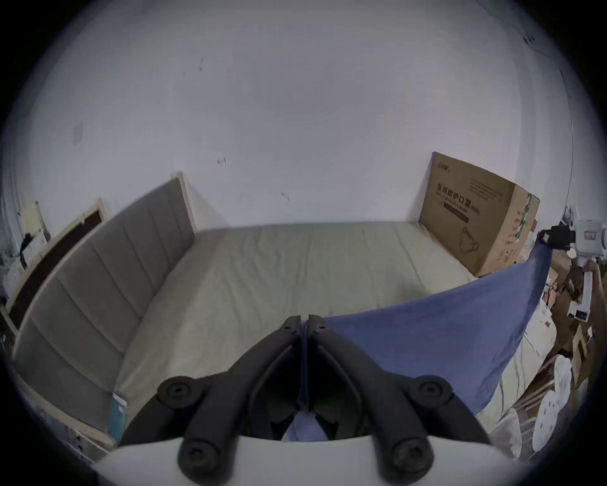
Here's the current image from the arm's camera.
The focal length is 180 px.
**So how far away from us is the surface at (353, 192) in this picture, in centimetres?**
about 97.3 cm

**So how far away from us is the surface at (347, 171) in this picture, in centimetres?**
about 90.4 cm

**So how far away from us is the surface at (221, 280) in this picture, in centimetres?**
about 65.1 cm

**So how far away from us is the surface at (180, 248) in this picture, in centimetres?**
about 79.3 cm

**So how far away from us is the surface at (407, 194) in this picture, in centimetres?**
about 99.5 cm

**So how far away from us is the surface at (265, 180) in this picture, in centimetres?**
about 90.3 cm

